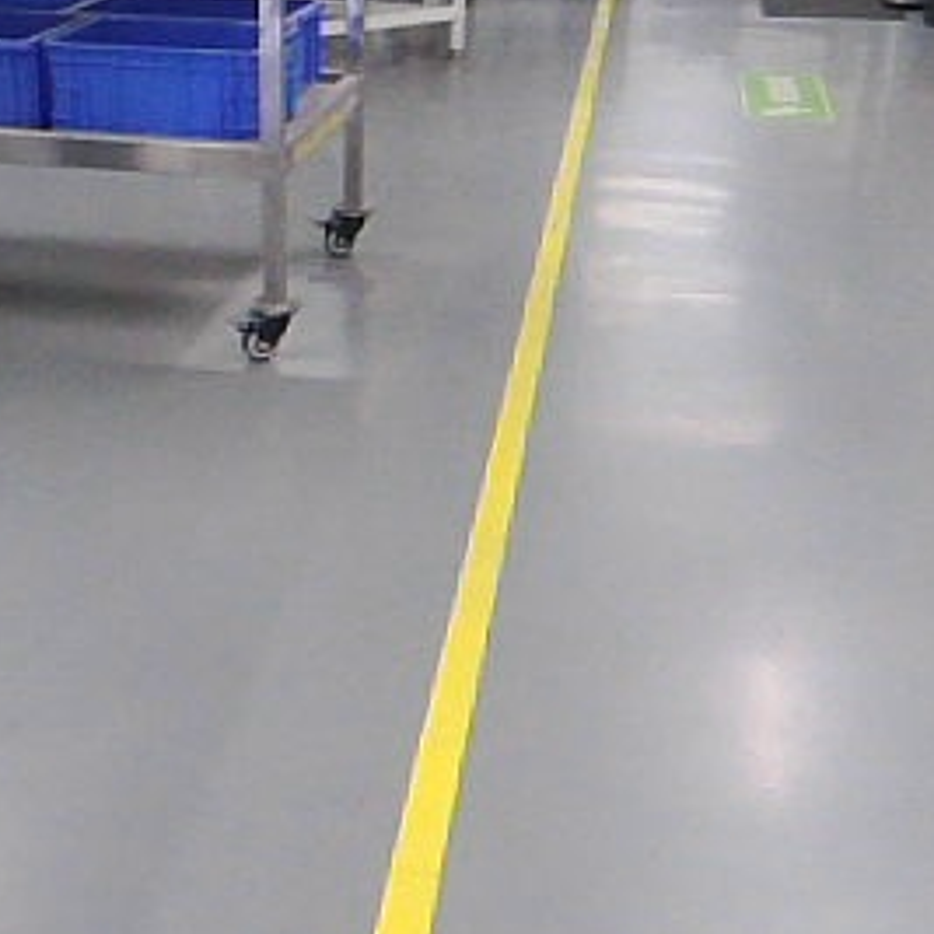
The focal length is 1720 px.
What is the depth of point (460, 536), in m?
2.646
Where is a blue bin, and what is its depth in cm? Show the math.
Location: (145, 75)
Edges: (49, 74), (256, 79)
Span in the image = √((256 - 49)² + (79 - 74)²) = 207 px
True span ≈ 40.1 cm
Distance = focal length · true span / span in the image = 1720 · 40.1 / 207 = 333.2 cm
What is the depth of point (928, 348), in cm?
344.1
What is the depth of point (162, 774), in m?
2.055
